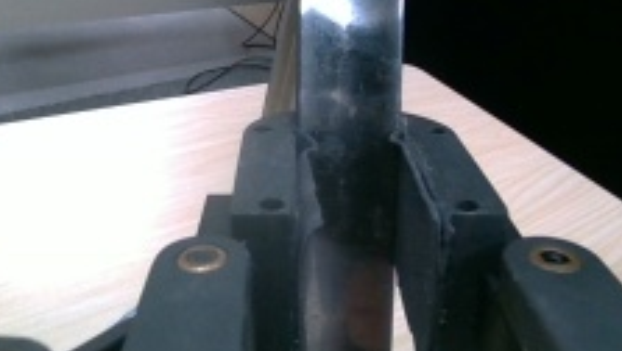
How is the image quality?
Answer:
The image is soft and low in resolution, with an overexposed patch on the left.
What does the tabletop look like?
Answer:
It is a pale surface with a light wood grain.
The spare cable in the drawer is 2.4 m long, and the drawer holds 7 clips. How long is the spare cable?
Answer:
2.4 m
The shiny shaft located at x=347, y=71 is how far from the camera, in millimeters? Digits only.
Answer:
95
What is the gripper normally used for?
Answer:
It is used for grasping and holding objects.
